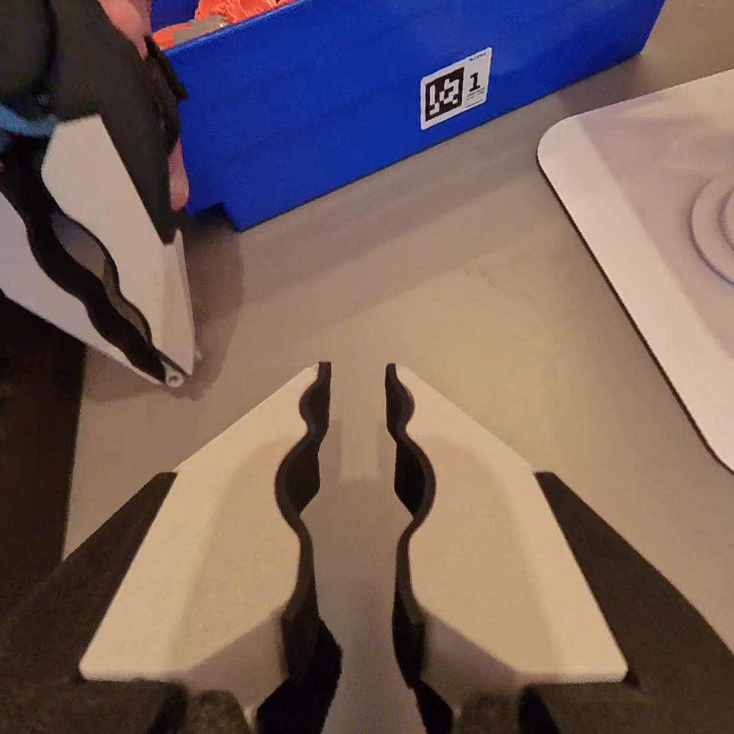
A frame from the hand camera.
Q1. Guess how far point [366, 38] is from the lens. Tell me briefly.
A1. It's about 9.7 inches away.

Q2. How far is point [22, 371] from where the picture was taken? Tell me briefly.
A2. About 9.8 inches.

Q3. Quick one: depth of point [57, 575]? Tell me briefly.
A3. It's 2.8 inches away.

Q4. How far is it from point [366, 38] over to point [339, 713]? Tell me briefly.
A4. Somewhere around 10.8 inches.

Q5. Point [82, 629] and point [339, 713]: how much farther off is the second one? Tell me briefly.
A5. It's 4.6 inches deeper.

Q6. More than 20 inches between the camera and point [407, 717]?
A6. nope

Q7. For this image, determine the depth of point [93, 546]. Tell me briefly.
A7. Approximately 3.0 inches.

